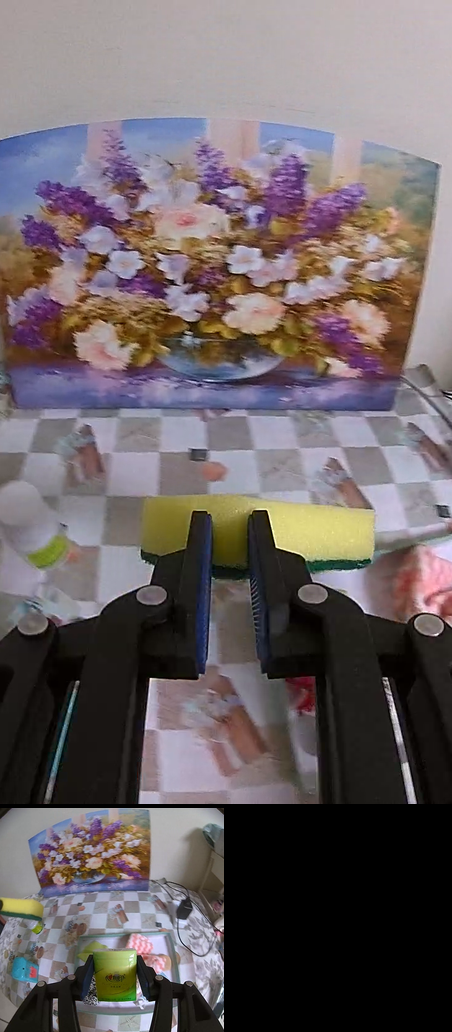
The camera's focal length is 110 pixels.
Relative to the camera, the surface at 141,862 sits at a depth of 0.391m.
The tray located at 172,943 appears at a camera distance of 0.281m.
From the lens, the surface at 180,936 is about 0.320m away.
